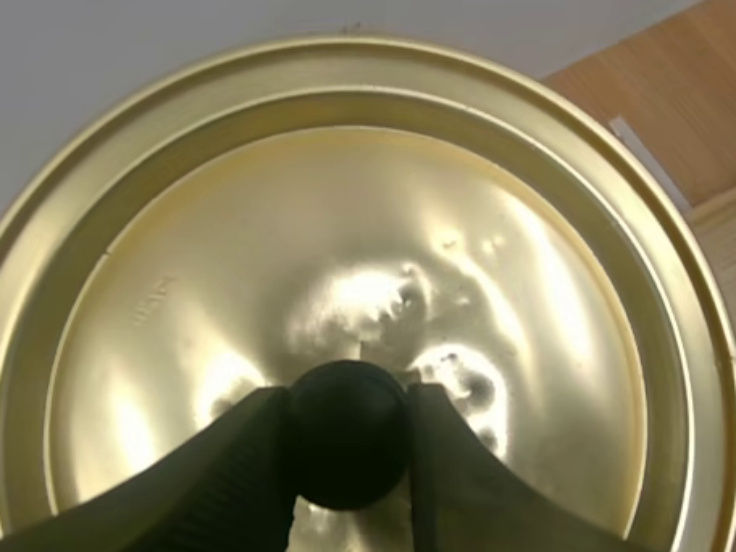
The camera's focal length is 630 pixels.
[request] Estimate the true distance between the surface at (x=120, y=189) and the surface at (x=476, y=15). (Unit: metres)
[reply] The distance separating the surface at (x=120, y=189) and the surface at (x=476, y=15) is roughly 0.278 metres.
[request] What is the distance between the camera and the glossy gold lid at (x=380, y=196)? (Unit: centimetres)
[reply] Relative to the camera, the glossy gold lid at (x=380, y=196) sits at a depth of 15.3 centimetres.
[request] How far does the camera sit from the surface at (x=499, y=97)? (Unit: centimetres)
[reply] The z-distance from the camera to the surface at (x=499, y=97) is 14.9 centimetres.
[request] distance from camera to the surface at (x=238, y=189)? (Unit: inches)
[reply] Along the camera's viewing axis, the surface at (x=238, y=189) is 6.1 inches out.
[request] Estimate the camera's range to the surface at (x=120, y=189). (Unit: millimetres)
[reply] From the lens, the surface at (x=120, y=189) is about 149 millimetres away.
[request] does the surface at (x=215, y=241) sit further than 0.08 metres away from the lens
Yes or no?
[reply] Yes.
